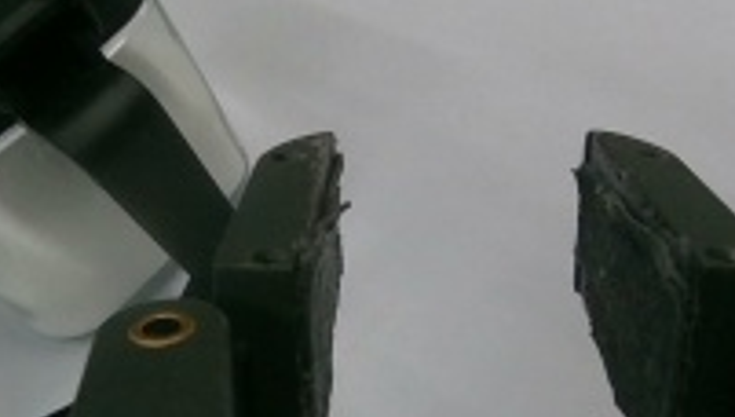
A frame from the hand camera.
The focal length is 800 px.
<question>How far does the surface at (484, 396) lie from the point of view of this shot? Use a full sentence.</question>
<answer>From the viewpoint of this photo, the surface at (484, 396) is 6.7 in away.</answer>
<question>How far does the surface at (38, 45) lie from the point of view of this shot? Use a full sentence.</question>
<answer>From the viewpoint of this photo, the surface at (38, 45) is 5.3 in away.</answer>
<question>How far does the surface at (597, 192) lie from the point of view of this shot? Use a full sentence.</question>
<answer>From the viewpoint of this photo, the surface at (597, 192) is 3.7 in away.</answer>
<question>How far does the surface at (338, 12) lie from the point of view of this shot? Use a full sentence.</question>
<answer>From the viewpoint of this photo, the surface at (338, 12) is 10.1 in away.</answer>
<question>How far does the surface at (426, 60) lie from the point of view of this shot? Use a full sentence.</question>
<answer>From the viewpoint of this photo, the surface at (426, 60) is 9.2 in away.</answer>
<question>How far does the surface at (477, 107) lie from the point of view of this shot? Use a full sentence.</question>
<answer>From the viewpoint of this photo, the surface at (477, 107) is 8.6 in away.</answer>
